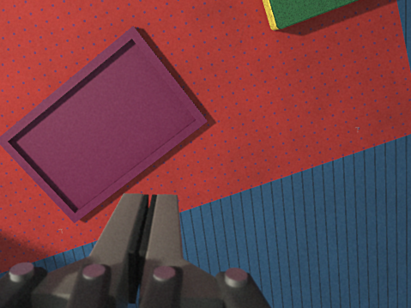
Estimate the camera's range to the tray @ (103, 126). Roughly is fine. 0.34 m.
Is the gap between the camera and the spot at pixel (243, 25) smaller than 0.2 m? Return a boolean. False
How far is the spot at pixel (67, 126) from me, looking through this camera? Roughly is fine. 0.33 m.
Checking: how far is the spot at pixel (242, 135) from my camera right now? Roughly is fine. 0.35 m.
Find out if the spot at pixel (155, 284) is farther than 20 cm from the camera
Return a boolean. False
